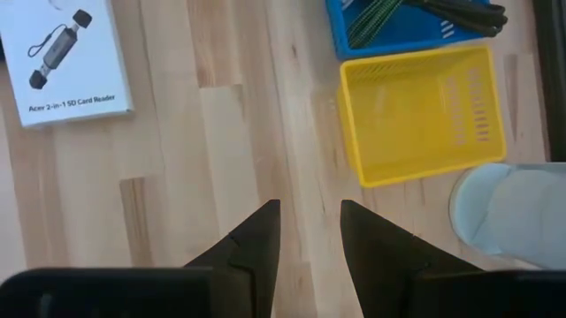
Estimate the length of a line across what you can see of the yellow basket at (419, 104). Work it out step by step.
True span ~ 11.4 cm
Edge pixels: (410, 53), (430, 175)
Apparent span = sqrt((430 - 410)**2 + (175 - 53)**2) = 124 px
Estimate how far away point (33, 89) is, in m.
0.237
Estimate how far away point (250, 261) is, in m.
0.061
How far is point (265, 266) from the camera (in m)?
0.071
